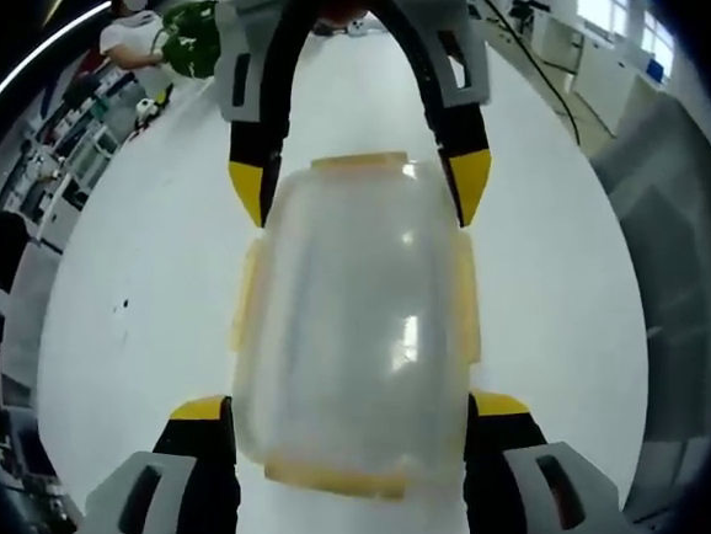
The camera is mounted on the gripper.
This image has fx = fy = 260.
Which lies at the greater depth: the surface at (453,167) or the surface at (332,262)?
surface at (332,262)
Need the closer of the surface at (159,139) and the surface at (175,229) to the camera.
surface at (175,229)
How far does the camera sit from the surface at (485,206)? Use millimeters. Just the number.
208
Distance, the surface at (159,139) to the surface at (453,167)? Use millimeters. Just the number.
672
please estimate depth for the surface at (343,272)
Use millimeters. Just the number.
174
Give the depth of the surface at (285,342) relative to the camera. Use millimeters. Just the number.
160
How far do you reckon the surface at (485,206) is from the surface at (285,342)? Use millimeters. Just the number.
197
